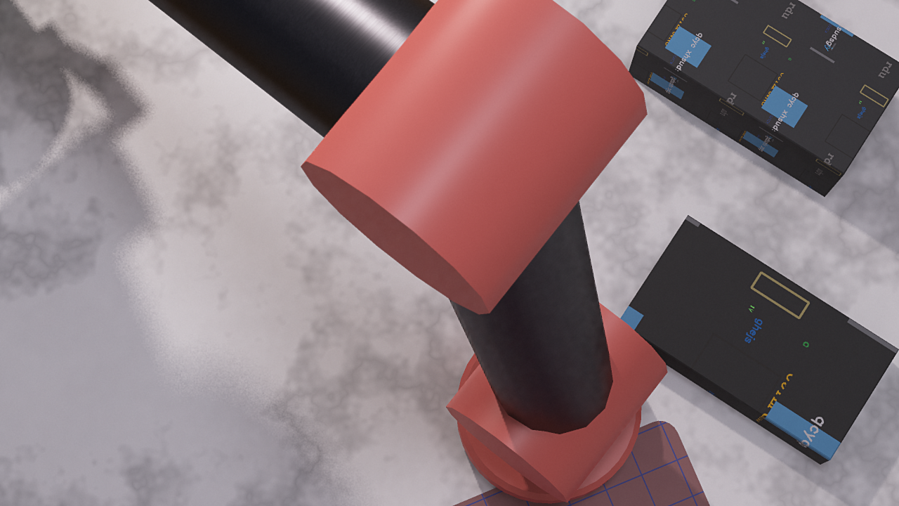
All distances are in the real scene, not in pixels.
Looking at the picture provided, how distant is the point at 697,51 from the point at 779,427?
10.25 inches

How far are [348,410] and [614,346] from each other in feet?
0.798

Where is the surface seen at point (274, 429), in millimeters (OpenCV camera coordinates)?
(-120, 121, 1287)

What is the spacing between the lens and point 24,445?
1284 millimetres

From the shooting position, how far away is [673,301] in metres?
1.266

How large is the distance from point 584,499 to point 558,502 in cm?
1.8

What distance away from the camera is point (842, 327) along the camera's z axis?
1.263 meters

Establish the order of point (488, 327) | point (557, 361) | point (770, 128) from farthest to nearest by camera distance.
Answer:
1. point (770, 128)
2. point (557, 361)
3. point (488, 327)

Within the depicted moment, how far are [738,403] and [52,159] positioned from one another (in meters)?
0.511

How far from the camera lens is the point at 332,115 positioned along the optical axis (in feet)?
2.473

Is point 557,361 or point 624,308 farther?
point 624,308

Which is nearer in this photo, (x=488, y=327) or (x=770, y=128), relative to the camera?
(x=488, y=327)

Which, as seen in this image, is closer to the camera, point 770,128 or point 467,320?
point 467,320

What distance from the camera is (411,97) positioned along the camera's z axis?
0.706 metres

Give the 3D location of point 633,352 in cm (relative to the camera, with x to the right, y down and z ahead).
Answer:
(11.1, 6.0, 112.7)

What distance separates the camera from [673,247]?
1.274 meters

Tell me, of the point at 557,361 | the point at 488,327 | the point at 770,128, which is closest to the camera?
the point at 488,327

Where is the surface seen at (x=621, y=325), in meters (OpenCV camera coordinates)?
(0.104, 0.043, 1.124)

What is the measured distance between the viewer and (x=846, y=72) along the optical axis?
126.6 centimetres

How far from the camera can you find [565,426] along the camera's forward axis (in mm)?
1102

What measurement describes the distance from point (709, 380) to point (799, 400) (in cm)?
6.2

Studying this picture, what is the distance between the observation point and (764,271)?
1.270 meters

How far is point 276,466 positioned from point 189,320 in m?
0.119
